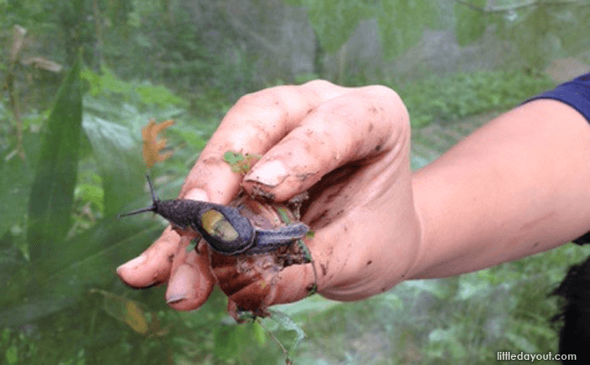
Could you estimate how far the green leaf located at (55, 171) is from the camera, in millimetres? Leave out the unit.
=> 754
